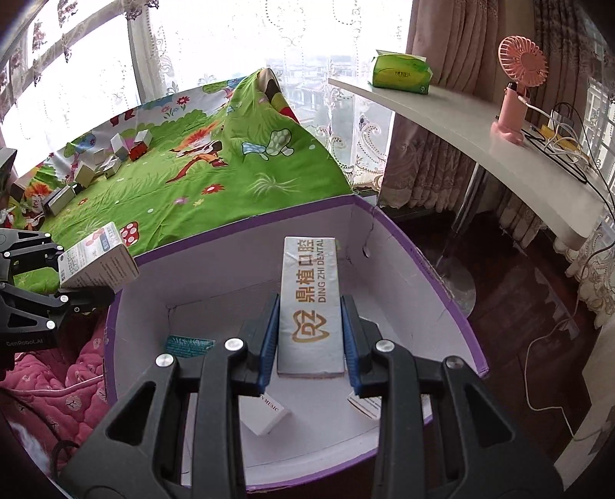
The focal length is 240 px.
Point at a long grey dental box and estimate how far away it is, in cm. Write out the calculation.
Location: (310, 303)
Endpoints: (280, 307), (340, 307)
Span in pixels = 340 - 280 = 60 px
Actual span ≈ 2.8 cm
Distance = focal length * actual span / span in pixels = 240 * 2.8 / 60 = 11.2 cm
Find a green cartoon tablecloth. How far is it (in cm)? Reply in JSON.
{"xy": [200, 184], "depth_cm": 33.6}
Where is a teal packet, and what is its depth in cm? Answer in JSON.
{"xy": [188, 346], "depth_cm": 23.4}
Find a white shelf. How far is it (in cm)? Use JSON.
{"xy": [481, 127], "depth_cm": 27.7}
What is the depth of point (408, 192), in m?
0.995
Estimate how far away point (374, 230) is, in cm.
27.5
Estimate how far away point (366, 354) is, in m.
0.071
